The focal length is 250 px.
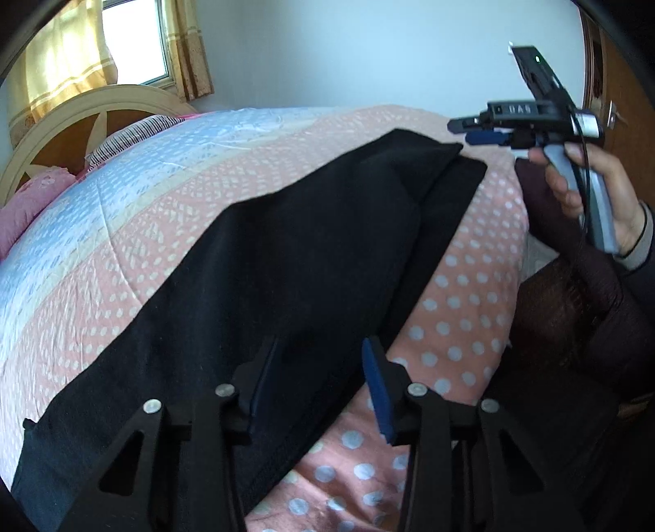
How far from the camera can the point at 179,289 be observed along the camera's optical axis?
0.170 m

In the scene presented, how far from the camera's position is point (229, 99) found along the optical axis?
1.591 metres

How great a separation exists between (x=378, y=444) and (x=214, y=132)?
79.8cm

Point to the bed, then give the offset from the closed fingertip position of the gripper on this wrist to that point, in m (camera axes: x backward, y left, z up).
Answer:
[459,311], offset (-0.025, -0.097, 0.012)

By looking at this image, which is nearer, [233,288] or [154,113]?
[233,288]

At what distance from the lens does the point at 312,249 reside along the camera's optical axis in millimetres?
183

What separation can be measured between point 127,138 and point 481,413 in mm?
1626

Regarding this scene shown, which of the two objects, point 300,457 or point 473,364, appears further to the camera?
point 473,364

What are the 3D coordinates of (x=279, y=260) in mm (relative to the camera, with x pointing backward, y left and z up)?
(-177, 29, 13)

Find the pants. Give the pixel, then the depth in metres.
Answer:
[287,254], 0.181 metres

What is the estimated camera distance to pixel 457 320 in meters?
0.151

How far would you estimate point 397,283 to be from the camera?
0.537 feet

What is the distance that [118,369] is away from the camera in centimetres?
12.5

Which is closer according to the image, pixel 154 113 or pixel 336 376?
pixel 336 376

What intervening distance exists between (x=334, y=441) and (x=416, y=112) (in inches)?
28.75

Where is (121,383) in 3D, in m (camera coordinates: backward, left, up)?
(-0.119, 0.135, -0.071)

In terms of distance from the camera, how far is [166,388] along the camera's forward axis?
11.9 centimetres

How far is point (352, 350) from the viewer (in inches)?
5.31

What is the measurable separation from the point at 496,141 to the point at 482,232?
13.3cm
